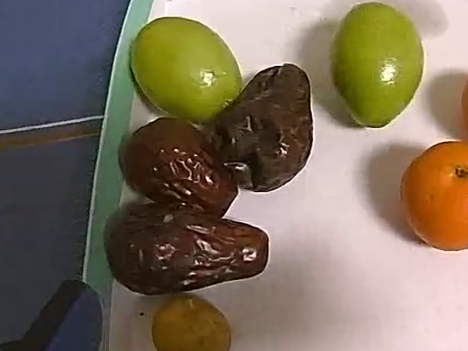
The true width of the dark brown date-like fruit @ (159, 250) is 2.8 centimetres.
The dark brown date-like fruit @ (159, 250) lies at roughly 17.1 centimetres from the camera.
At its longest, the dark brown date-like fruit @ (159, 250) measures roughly 5.6 centimetres.
